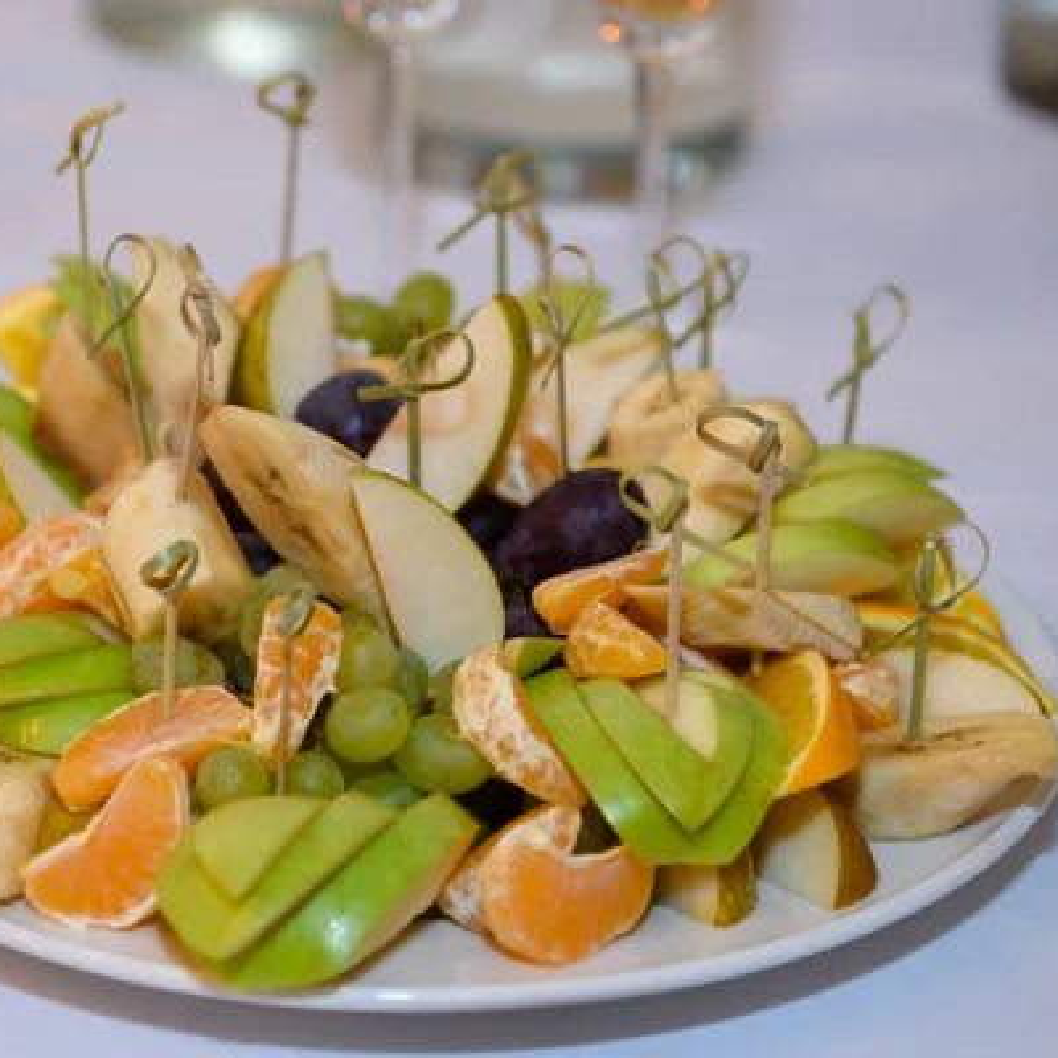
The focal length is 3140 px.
The real-world width of the banana slice near (948, 771) is close to 1.0 in.
The green apple wedge near (363, 900) appears at a camera distance of 25.2 in.
